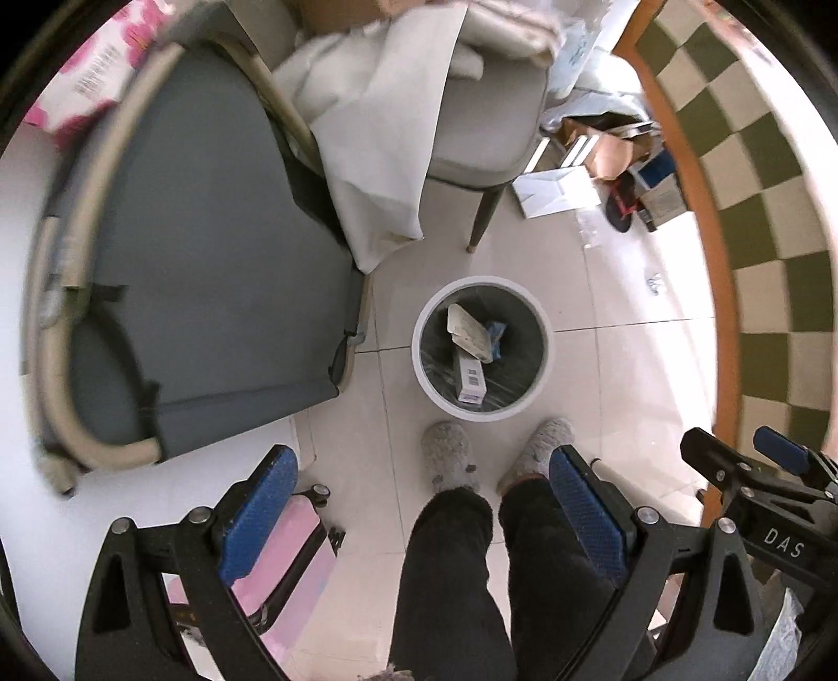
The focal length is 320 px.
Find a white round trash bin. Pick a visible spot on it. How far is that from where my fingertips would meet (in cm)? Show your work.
Where the fingertips would meet: at (421, 438), depth ≈ 13.1 cm
White round trash bin: at (516, 376), depth ≈ 59.8 cm
Forward = object depth - fingertip depth = 59.8 - 13.1 = 46.7 cm
Right of the fingertips ≈ 18.1 cm
Down from the fingertips ≈ 0.8 cm
Distance = √(forward² + right² + down²) = √(46.7² + 18.1² + 0.8²) = 50.1 cm
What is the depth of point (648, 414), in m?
0.79
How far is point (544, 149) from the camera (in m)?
0.72
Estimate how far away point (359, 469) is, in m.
0.80
